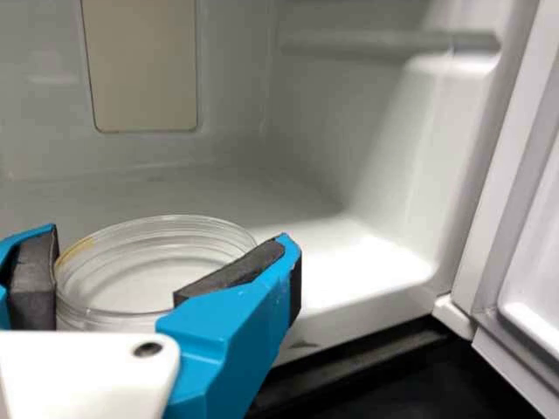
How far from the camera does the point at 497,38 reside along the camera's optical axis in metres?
0.207

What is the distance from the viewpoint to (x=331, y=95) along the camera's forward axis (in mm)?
344

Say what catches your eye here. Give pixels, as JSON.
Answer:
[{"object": "petri dish", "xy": [144, 266]}]

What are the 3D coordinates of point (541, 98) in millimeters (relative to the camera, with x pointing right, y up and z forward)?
(128, 52, 191)

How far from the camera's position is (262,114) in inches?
17.20

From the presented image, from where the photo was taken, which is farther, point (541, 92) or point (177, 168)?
point (177, 168)

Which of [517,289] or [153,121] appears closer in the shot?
[517,289]

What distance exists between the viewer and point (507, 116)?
20.9 cm

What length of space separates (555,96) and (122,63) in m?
0.350

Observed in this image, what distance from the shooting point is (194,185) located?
39.4 cm

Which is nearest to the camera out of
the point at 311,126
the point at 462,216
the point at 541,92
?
the point at 541,92

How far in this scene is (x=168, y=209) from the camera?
341mm

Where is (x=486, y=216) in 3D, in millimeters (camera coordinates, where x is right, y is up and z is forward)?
(123, -6, 232)

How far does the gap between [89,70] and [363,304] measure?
1.066 ft

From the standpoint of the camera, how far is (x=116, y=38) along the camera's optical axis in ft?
1.214

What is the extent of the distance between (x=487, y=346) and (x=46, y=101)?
0.409 m

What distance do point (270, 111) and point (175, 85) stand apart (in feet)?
0.339

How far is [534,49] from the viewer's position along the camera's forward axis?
0.628 ft
